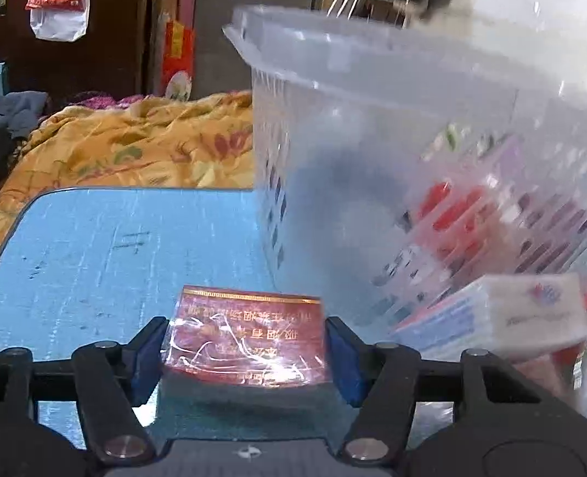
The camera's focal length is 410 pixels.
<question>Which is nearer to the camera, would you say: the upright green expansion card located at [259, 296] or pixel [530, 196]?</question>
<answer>not in this picture</answer>
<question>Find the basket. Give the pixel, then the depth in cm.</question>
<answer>[383, 107], 11.3 cm</answer>
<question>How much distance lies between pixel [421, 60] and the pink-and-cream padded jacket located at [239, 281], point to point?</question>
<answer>no pink-and-cream padded jacket in this image</answer>
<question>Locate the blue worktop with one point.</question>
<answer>[114, 250]</answer>
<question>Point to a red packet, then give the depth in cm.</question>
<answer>[246, 340], 12.8 cm</answer>
